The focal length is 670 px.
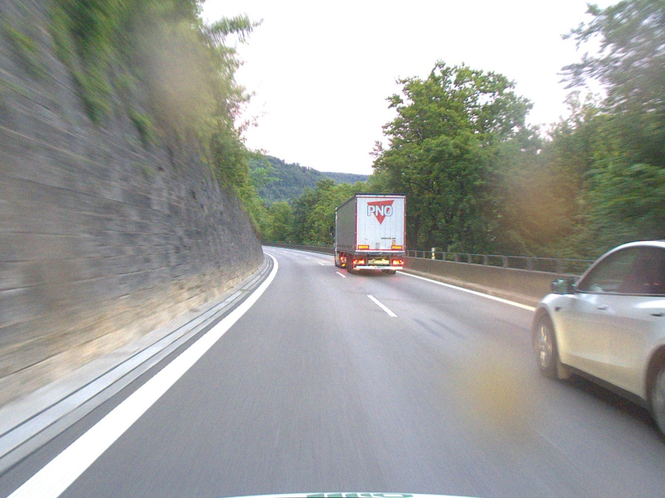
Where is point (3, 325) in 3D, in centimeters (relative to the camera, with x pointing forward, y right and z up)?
(615, -303, -67)

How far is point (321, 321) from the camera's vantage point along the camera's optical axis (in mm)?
13628

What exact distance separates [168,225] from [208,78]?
12.1 ft

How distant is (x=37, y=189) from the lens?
7696 millimetres

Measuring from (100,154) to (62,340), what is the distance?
3.95 meters

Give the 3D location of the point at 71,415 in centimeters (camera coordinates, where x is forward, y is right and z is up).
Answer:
(589, -229, -140)

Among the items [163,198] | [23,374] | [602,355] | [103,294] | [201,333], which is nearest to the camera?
[23,374]

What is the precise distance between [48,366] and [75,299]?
1.33 meters

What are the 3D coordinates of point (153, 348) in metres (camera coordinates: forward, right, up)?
(9.78, -2.61, -1.39)

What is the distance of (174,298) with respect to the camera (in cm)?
1342

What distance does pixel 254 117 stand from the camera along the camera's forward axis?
28.9 metres

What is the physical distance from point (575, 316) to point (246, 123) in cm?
2278

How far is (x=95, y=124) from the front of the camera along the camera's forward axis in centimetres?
1064

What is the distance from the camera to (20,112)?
7.71 m

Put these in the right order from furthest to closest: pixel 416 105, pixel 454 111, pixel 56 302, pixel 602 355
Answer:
pixel 454 111 → pixel 416 105 → pixel 56 302 → pixel 602 355

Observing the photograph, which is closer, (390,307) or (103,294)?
(103,294)

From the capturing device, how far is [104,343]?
8658 mm

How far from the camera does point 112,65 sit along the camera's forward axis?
12.6m

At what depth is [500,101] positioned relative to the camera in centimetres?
5828

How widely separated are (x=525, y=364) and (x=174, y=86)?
11.6m

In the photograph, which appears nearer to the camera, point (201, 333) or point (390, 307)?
point (201, 333)

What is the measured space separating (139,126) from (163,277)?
10.4ft
